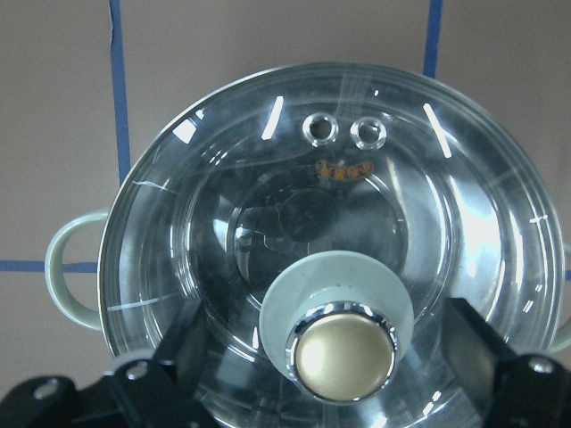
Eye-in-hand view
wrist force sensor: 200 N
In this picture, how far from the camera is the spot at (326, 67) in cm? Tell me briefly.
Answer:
Close to 18.6 cm.
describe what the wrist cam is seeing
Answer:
A top-down view of a pot with pale green handles and a clear glass lid with a round beige-topped knob, on a tan surface with blue lines, with dark gripper fingers at the bottom edge.
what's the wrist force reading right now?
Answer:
200 N
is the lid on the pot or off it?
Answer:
on the pot
